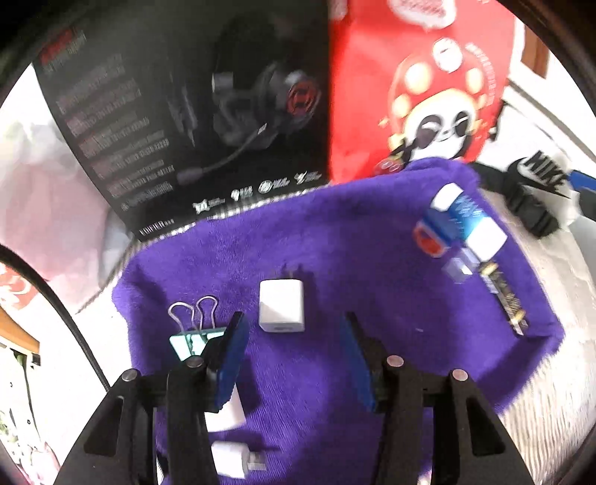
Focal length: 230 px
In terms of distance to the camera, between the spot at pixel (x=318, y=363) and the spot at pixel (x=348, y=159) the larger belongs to the spot at pixel (x=348, y=159).
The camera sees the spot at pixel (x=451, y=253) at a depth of 169mm.
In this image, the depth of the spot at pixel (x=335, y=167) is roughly 196mm.
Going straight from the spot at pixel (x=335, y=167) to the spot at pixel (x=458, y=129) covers 147mm.
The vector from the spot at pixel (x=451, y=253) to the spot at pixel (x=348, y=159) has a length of 125mm.
